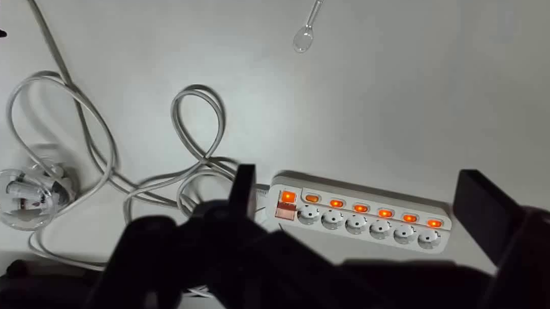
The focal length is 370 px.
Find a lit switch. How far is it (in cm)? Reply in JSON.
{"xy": [336, 203], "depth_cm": 63.1}
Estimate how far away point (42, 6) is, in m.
0.588
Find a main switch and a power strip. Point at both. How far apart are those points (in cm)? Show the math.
Main switch: pixel (288, 197), depth ≈ 63.4 cm
Power strip: pixel (369, 218), depth ≈ 63.6 cm
Difference across the image ≈ 14.3 cm
Depth difference = 63.6 - 63.4 = 0.2 cm
Distance = √(difference across the image² + depth difference²) = √(14.3² + 0.2²) = 14.3 cm
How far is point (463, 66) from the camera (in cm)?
57.1
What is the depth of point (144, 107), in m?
0.635
